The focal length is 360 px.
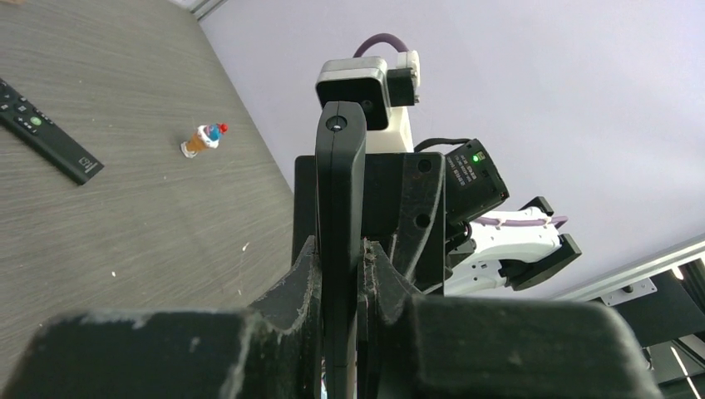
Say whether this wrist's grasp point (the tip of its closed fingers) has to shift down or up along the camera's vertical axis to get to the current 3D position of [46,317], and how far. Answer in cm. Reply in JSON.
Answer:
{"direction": "down", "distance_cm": 8.0}

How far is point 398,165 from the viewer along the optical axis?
21.4 cm

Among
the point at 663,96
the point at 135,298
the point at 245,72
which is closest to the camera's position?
the point at 135,298

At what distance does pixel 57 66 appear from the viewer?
43.2 centimetres

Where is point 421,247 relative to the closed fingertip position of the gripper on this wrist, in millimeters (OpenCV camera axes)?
(39, 6, 36)

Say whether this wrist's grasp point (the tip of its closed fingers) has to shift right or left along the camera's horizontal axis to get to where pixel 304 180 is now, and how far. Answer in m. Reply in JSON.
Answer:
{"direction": "left", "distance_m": 0.025}

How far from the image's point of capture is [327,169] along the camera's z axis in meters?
0.102

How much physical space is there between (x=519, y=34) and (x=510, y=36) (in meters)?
0.017

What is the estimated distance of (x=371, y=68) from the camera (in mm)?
219

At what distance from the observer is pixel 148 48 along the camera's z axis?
2.025ft

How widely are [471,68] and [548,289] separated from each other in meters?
0.519

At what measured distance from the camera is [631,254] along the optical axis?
29.82 inches

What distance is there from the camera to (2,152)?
13.02 inches

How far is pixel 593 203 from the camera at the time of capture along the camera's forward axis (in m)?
0.759

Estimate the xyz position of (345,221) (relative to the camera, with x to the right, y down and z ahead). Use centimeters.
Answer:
(-0.2, 0.6, 10.7)

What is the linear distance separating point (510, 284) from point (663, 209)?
473 millimetres

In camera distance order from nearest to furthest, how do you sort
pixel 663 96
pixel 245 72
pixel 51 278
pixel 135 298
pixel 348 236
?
pixel 348 236 → pixel 51 278 → pixel 135 298 → pixel 663 96 → pixel 245 72

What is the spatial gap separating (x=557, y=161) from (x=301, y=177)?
2.374ft

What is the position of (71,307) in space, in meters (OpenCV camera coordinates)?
(-0.252, 0.096, 0.318)

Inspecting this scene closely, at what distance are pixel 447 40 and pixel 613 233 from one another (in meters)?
0.548

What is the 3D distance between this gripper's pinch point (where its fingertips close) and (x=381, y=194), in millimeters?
75

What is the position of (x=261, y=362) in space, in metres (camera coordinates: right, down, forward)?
(-0.009, 0.016, 0.036)

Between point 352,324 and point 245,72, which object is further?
point 245,72

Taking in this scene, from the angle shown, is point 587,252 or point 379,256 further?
point 587,252

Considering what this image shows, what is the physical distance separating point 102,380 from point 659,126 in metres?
0.950

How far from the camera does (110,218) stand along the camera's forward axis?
396mm

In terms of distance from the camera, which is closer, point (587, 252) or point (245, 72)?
point (587, 252)
